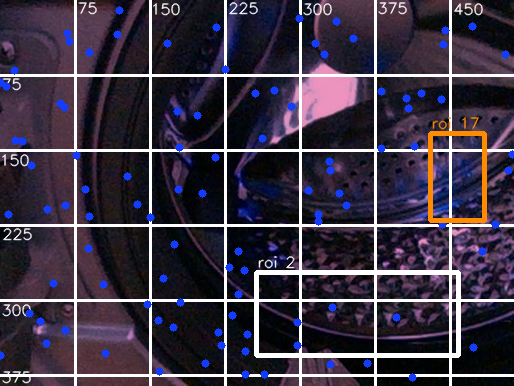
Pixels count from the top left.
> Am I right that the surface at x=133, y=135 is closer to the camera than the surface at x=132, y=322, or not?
yes
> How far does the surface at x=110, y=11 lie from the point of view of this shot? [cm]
25.0
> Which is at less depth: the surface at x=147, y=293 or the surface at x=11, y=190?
surface at x=11, y=190
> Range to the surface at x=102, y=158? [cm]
27.8
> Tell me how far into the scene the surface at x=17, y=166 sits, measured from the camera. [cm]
27.4
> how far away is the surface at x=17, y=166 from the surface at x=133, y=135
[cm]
5.3
